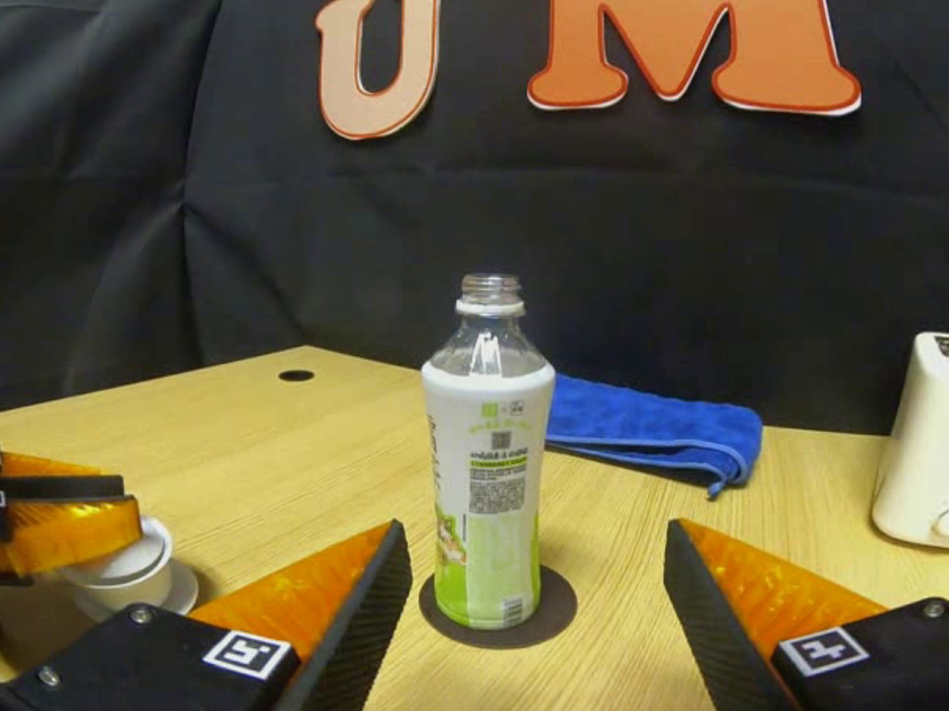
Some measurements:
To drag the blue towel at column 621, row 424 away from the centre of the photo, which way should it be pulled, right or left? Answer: right
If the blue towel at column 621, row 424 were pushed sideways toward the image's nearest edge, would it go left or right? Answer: right
